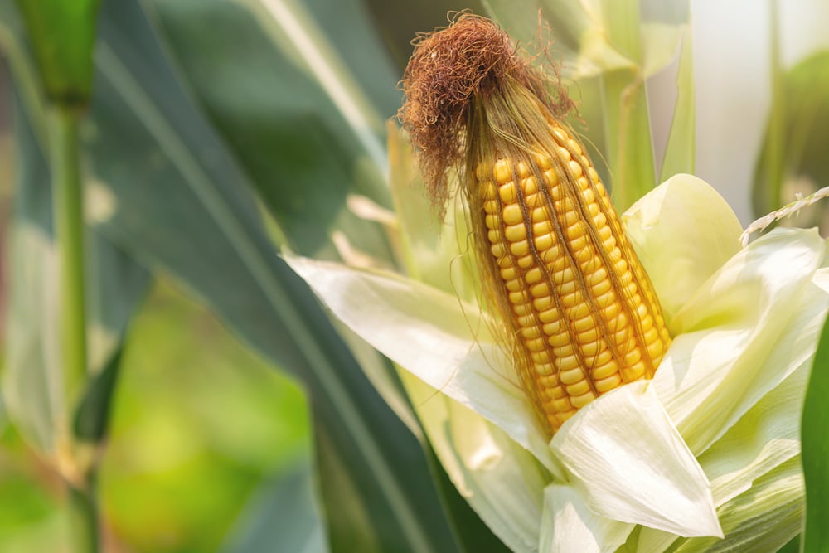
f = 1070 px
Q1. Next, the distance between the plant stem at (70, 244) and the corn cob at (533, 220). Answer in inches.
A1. It comes to 15.4 in.

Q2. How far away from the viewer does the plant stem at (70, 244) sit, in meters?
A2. It's roughly 0.711 m from the lens.

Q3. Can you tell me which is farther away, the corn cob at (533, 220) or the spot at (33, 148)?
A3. Farther: the spot at (33, 148)

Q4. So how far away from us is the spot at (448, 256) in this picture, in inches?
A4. The depth is 19.7 in.

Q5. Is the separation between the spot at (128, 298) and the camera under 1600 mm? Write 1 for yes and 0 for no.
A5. 1

